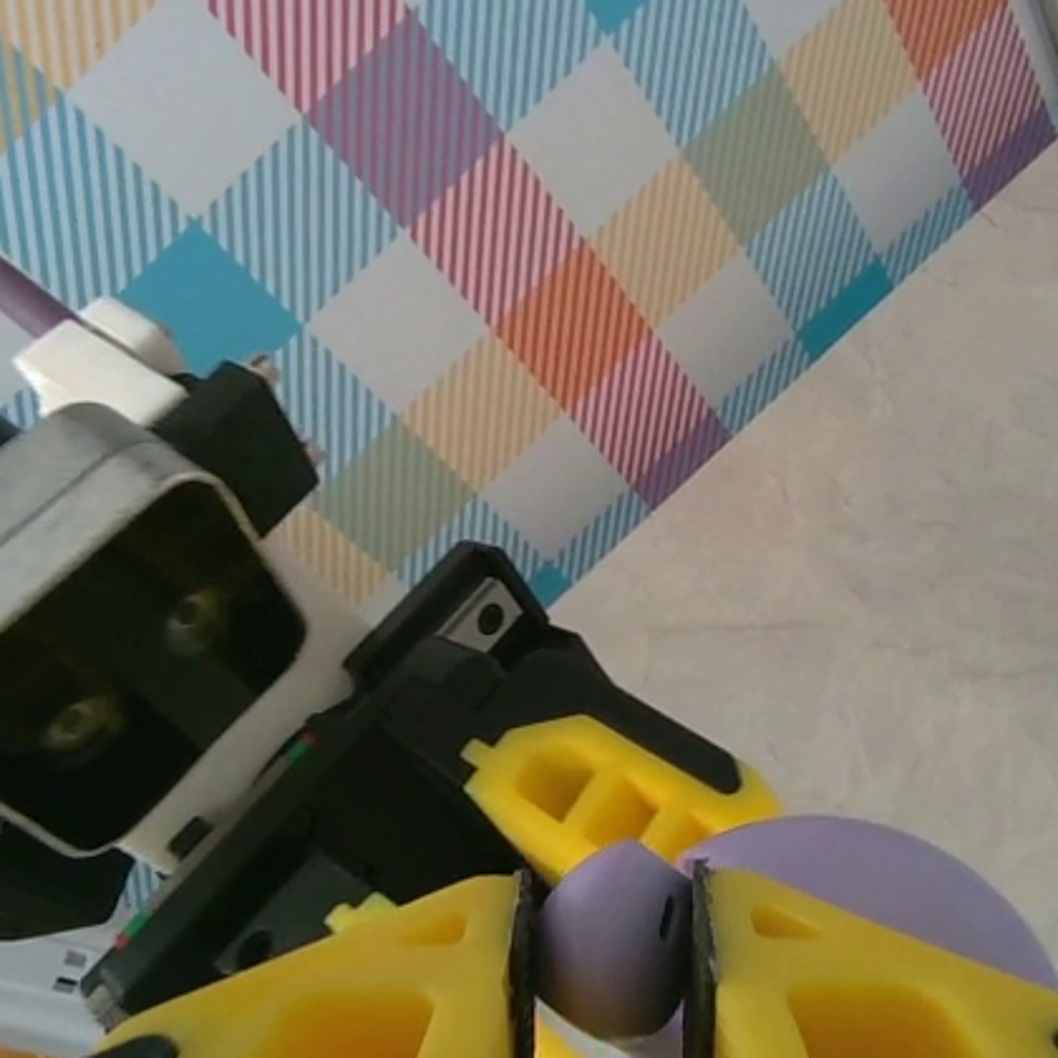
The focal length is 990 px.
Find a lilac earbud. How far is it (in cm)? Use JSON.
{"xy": [613, 935], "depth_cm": 8.1}
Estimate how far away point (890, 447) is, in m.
0.615
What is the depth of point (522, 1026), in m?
0.082
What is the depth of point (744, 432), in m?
0.709
